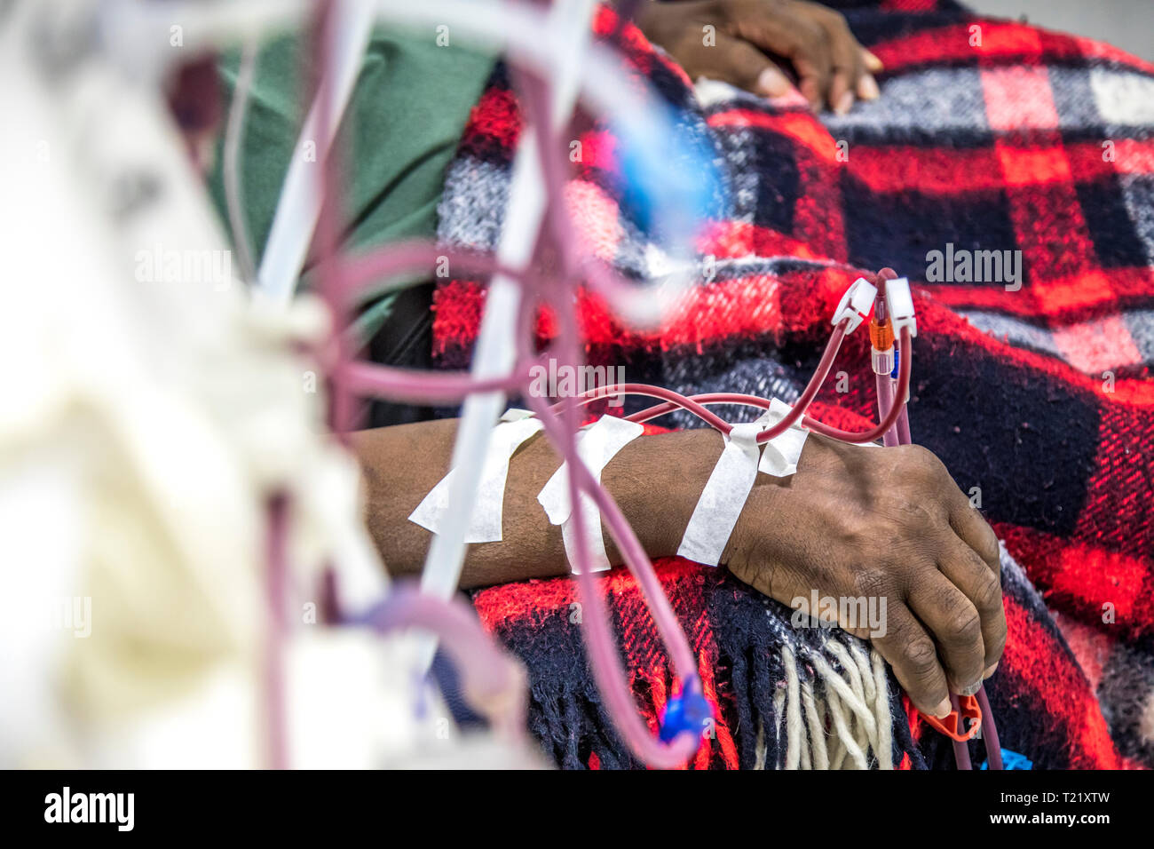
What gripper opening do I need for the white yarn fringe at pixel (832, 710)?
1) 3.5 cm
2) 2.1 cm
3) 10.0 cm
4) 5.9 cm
4) 5.9 cm
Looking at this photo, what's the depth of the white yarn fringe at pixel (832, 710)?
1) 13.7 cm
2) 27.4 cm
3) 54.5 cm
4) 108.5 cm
3) 54.5 cm
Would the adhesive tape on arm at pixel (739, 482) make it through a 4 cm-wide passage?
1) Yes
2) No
1) Yes
